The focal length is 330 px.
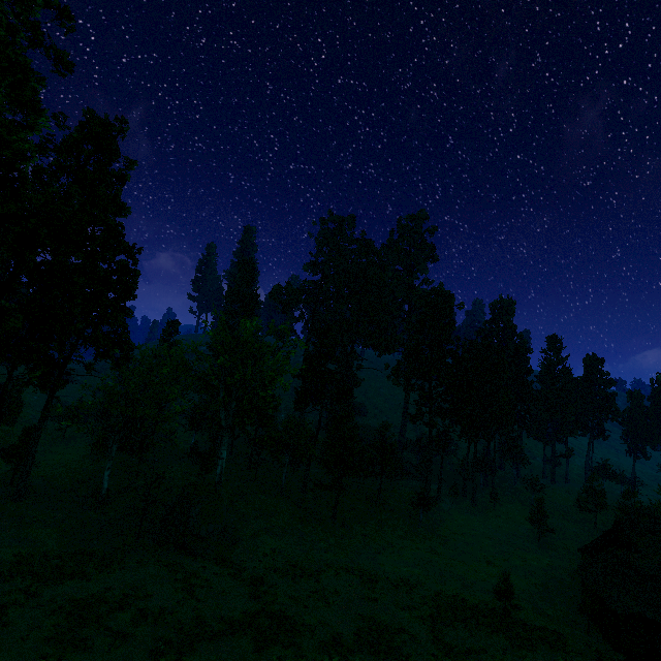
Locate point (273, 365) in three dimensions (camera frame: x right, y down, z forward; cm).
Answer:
(-715, 432, 4122)

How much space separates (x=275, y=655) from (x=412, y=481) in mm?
48852

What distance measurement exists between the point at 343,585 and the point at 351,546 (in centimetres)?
802

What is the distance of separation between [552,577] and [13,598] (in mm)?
47930

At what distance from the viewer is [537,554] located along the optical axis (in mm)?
41688

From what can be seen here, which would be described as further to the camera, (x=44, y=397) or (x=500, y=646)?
(x=44, y=397)

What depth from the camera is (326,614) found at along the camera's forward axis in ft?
82.5

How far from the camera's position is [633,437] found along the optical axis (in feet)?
259

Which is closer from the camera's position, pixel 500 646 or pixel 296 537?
pixel 500 646

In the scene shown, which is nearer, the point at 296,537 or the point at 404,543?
the point at 296,537

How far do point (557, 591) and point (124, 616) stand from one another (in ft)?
130

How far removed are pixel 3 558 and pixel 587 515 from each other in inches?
3247

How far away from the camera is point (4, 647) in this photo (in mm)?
17094

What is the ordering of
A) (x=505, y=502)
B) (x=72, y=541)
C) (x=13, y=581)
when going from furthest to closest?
(x=505, y=502)
(x=72, y=541)
(x=13, y=581)

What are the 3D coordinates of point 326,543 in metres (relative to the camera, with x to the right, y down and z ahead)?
(-0.40, 23.78, 36.84)

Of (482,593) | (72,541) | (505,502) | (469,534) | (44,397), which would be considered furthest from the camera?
(44,397)

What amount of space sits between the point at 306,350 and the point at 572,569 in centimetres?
5029

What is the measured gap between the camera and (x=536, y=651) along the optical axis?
2430 centimetres

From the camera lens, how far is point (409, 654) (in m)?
22.3

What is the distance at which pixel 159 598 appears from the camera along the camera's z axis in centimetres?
2294

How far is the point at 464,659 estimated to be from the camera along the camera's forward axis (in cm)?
2239

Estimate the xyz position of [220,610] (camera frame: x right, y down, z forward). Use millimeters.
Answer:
(-7592, 19355, 22812)

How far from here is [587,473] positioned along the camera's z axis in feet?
255
